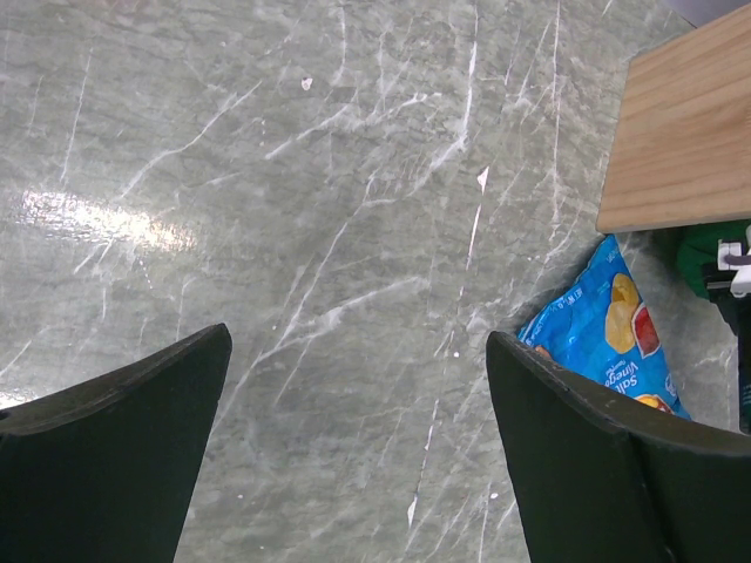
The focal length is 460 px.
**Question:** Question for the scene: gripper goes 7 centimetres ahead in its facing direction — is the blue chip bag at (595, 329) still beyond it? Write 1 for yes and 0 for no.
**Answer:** 1

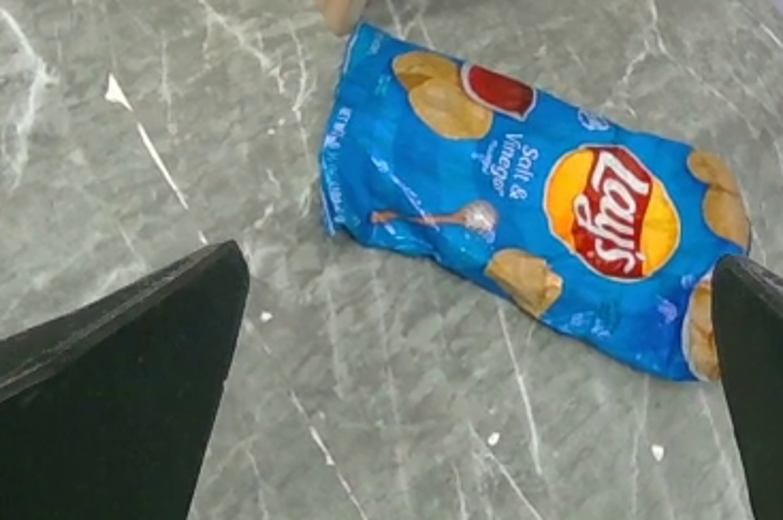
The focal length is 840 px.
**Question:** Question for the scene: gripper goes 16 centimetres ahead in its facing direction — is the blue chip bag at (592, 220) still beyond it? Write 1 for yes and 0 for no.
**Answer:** 1

